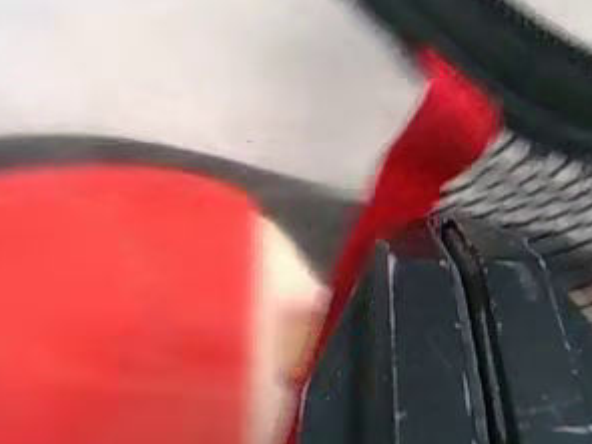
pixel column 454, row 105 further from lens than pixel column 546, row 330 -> yes
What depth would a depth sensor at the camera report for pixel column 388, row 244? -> Pixel column 388, row 244 sits about 3.2 inches away.
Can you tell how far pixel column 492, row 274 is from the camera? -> I'd say 3.0 inches.
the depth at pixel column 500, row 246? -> I'd estimate 3.2 inches.
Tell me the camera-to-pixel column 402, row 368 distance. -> Roughly 2.6 inches from the viewpoint.
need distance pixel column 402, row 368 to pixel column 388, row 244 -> approx 0.7 inches
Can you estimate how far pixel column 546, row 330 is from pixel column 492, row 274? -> About 0.3 inches.
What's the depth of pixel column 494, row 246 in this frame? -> Somewhere near 3.2 inches.
